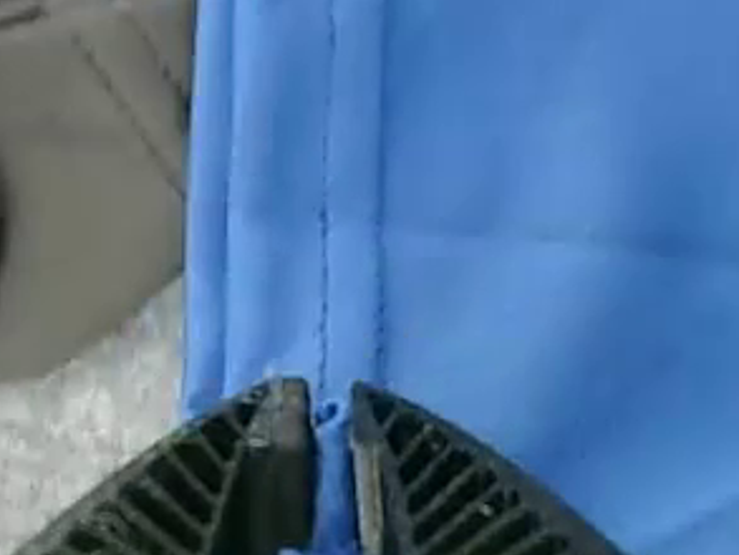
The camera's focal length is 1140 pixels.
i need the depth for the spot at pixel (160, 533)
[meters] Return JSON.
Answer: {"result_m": 0.100}
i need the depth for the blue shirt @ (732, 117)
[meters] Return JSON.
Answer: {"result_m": 0.149}
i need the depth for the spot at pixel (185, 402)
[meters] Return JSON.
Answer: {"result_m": 0.157}
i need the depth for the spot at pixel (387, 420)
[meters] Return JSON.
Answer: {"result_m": 0.118}
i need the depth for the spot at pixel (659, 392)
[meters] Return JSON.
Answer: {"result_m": 0.154}
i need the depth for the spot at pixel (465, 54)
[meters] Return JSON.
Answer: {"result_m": 0.150}
